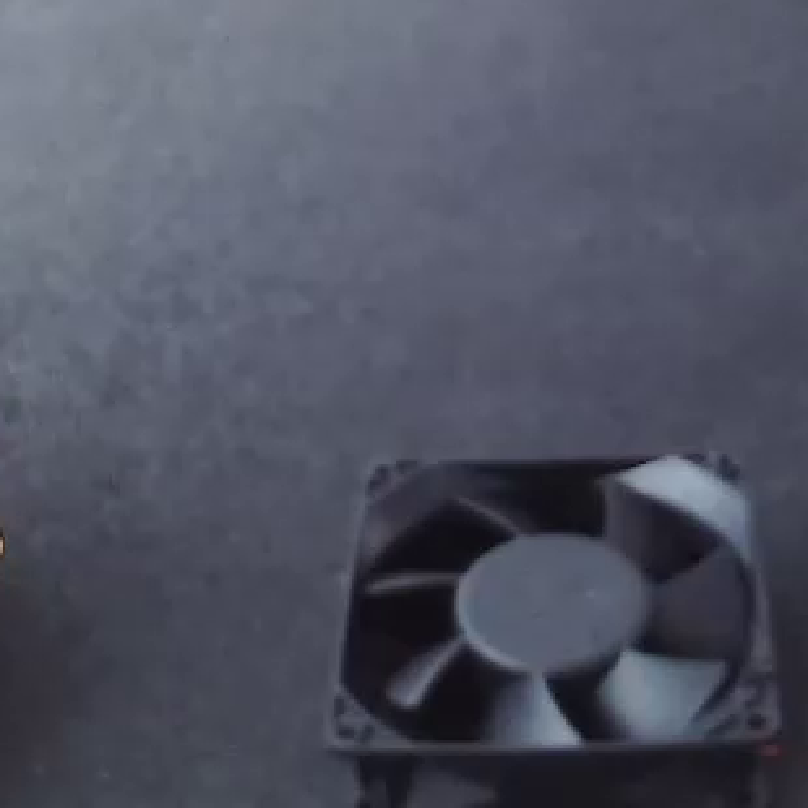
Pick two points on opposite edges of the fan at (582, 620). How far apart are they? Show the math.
Physical size ≈ 9.3 cm
Edges: (344, 628), (764, 615)
Apparent size = √((764 - 344)² + (628 - 615)²) = 420 px
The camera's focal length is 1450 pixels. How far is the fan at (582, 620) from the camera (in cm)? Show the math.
Distance from the camera = focal length · physical size / apparent size = 1450 · 9.3 / 420 = 32.1 cm
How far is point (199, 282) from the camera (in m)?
0.481
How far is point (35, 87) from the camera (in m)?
0.625
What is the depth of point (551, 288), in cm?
46.7
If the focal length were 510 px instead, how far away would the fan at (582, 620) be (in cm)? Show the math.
Distance from the camera = focal length · physical size / apparent size = 510 · 9.3 / 420 = 11.3 cm
